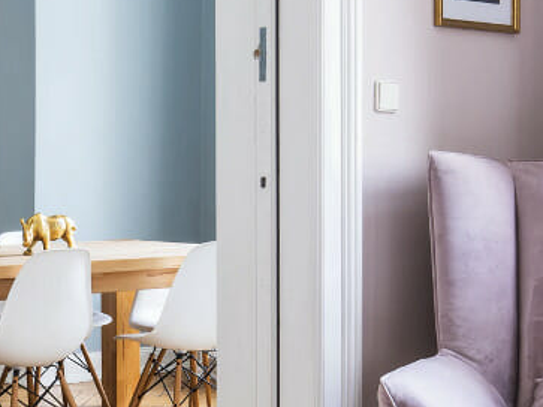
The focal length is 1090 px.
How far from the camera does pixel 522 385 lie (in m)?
2.55

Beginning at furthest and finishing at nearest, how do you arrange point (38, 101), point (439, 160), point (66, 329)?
point (38, 101) > point (66, 329) > point (439, 160)

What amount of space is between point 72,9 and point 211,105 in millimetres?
930

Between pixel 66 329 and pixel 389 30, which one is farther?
pixel 66 329

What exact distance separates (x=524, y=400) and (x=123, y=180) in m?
3.30

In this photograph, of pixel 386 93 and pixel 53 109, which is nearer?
pixel 386 93

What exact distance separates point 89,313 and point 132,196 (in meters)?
2.20

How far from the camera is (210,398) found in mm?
4663

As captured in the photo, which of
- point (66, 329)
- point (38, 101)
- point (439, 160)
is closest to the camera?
point (439, 160)

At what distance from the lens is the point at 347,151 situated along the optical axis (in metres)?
2.53

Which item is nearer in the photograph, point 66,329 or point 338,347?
point 338,347

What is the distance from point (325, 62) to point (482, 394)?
0.81m

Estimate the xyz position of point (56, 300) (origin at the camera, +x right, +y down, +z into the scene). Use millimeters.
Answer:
(-656, 294, 3263)

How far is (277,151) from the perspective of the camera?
258 centimetres

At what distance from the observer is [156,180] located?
5622 mm

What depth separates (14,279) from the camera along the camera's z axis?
3.40 metres

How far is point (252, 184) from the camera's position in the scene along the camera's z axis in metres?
2.62

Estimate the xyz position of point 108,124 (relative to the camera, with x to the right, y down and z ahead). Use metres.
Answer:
(-0.82, -0.40, 5.45)

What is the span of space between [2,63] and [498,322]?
3.59 metres

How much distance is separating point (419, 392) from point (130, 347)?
8.44 ft

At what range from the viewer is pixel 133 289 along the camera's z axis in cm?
372

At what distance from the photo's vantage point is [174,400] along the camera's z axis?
12.1ft

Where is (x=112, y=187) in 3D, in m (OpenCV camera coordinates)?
(-0.80, -0.08, 5.46)
